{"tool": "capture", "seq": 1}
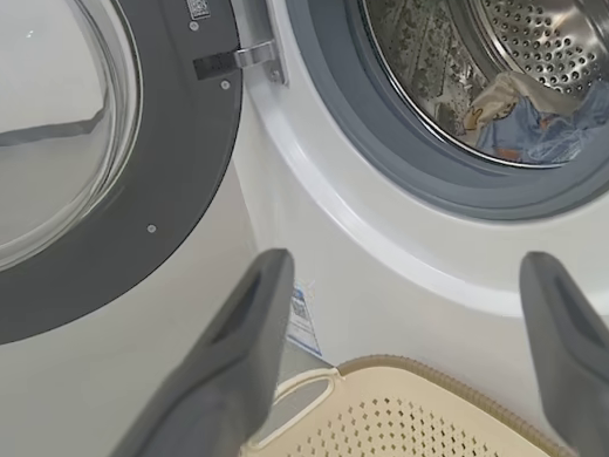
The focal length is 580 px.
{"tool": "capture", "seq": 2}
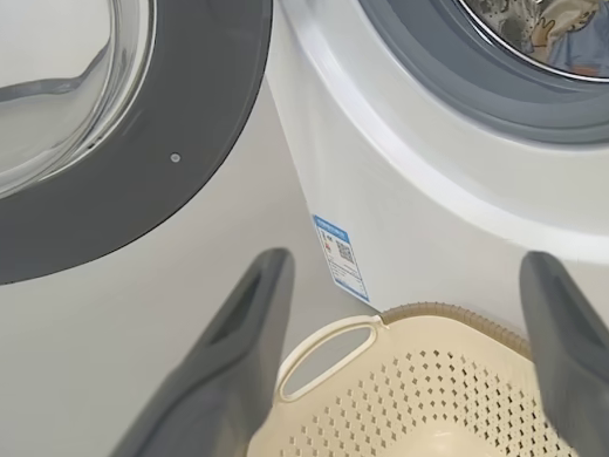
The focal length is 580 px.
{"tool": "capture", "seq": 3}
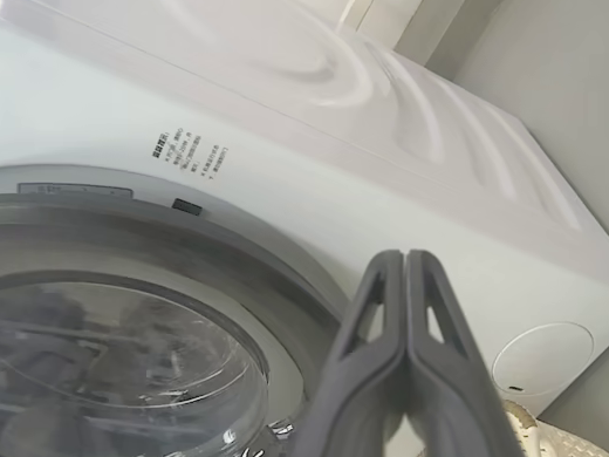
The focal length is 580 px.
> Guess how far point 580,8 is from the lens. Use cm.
89.6 centimeters
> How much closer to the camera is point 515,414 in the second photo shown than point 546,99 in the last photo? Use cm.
43.1 centimeters
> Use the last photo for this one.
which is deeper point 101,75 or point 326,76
point 326,76
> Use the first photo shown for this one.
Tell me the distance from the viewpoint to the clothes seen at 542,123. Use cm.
58.1 centimeters
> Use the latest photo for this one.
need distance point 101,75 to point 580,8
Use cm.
81.1 centimeters
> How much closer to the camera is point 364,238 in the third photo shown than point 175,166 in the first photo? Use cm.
7.9 centimeters
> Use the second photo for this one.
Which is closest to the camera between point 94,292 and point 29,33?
point 29,33
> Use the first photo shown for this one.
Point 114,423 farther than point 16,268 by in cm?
25.1 centimeters
